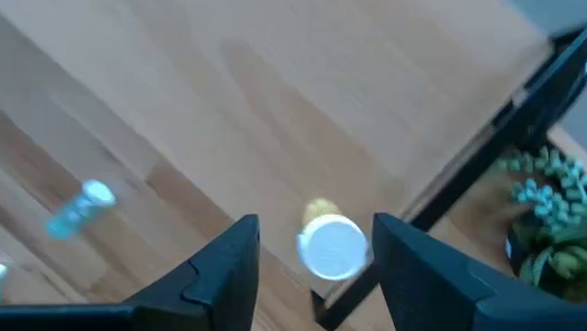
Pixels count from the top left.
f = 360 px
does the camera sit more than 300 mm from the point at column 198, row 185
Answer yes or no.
No
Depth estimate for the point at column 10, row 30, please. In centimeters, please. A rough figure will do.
34 cm
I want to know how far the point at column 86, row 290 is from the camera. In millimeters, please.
358 mm
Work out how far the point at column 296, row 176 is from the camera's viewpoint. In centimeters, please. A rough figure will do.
21 cm
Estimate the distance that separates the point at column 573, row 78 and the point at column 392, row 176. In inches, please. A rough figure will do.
4 in
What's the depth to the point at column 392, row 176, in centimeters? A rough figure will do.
21 cm
